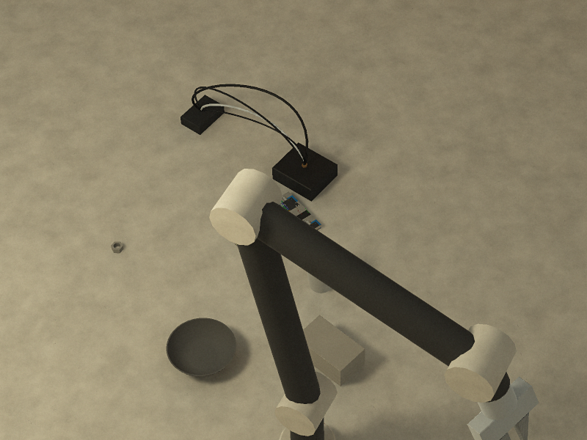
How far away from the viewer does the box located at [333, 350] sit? 3.39 metres
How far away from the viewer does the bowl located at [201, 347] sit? 3.47 metres
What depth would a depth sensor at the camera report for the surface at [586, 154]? 3.82 metres
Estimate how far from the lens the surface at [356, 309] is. 3.54 metres
